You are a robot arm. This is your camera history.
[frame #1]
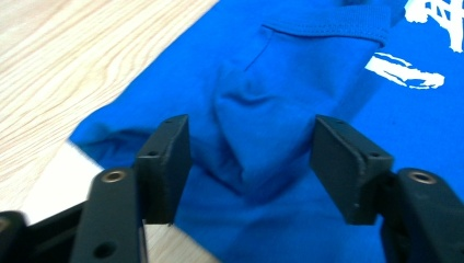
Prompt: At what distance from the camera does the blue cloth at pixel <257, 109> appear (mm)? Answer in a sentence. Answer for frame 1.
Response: The camera is 106 millimetres from the blue cloth at pixel <257, 109>.

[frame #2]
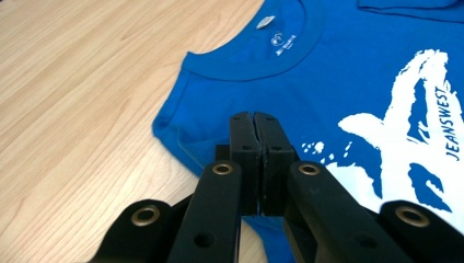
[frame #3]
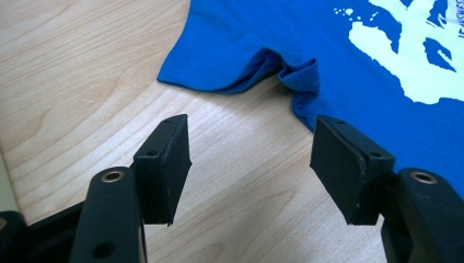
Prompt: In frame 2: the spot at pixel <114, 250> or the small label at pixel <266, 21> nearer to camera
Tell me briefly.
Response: The spot at pixel <114, 250>, by the look of it.

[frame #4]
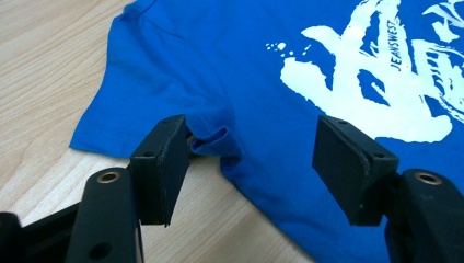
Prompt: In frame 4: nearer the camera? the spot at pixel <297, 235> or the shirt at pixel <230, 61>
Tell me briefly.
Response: Should be the spot at pixel <297, 235>.

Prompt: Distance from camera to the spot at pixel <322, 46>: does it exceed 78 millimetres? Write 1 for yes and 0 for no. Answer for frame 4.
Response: 1

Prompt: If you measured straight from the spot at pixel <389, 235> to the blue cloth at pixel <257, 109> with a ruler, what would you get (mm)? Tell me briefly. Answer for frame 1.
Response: Around 65 millimetres.

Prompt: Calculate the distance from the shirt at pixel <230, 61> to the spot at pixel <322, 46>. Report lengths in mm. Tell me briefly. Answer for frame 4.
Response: ~73 millimetres

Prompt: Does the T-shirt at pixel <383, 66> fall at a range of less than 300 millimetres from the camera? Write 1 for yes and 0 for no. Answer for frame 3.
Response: 1

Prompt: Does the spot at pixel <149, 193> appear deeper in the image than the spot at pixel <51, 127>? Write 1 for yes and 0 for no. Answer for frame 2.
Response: 0

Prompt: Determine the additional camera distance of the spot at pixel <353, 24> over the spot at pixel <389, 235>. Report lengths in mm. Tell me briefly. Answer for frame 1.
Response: Something like 49 millimetres.

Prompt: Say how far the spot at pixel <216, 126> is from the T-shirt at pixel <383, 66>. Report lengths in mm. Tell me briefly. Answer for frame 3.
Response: Approximately 127 millimetres.

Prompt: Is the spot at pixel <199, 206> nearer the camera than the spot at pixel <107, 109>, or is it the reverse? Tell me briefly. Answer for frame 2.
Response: The spot at pixel <199, 206>, it seems.

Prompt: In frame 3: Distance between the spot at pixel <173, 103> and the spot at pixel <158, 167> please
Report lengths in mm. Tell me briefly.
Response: ~92 millimetres

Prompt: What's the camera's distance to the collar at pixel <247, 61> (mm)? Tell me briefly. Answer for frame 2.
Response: Maybe 207 millimetres.

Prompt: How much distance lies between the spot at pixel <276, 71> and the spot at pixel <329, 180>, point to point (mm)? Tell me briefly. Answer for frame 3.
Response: Somewhere around 95 millimetres.

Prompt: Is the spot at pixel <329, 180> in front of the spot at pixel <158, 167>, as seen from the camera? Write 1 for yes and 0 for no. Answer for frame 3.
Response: 0

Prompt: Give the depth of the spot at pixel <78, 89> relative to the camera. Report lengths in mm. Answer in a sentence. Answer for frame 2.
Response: It's 224 millimetres away.

